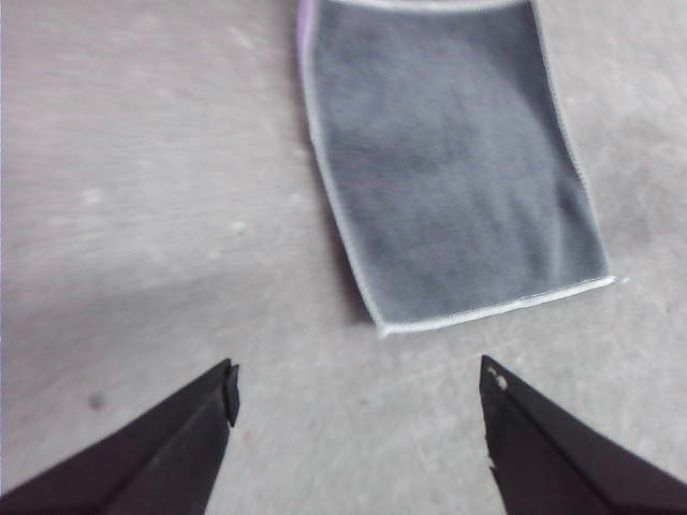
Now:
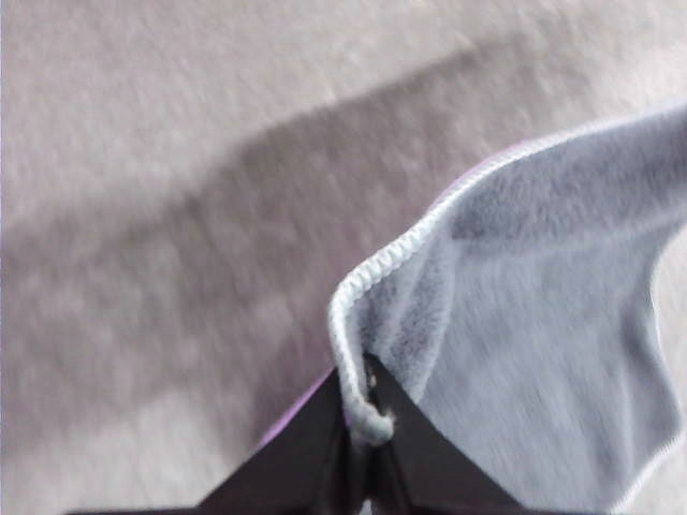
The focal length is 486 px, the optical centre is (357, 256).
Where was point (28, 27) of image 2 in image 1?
out of view
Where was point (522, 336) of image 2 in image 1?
[478, 162]
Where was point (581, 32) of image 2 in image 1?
[547, 33]
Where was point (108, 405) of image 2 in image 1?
[248, 87]
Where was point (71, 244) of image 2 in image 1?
[250, 24]
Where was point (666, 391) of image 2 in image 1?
[593, 245]
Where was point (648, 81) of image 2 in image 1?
[601, 74]
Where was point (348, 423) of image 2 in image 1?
on the gripper
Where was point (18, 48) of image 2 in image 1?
out of view
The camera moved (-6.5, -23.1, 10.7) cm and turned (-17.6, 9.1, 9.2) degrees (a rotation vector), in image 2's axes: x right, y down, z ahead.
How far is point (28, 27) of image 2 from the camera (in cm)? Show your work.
Match in image 1: out of view, so can't triangulate
Depth ≈ 15.0 cm
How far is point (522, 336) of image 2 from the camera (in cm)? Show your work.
Match in image 1: (478, 162)
Lens distortion: small
With the camera's turn undone = (478, 162) rotated by (17.6, -9.1, -9.2) degrees = (377, -18)
Shift in y = -18 − 336 = -354 px
Pixels from centre = -18 − 256 = -274 px
Depth = (focal length × move down − pixels from centre × move ahead) / shift = (486 × (-23.1) − (-274) × 10.7) / (-354) = (-11226.6 − (-2931.8)) / (-354) = -8294.8 / (-354) = 23.4 cm
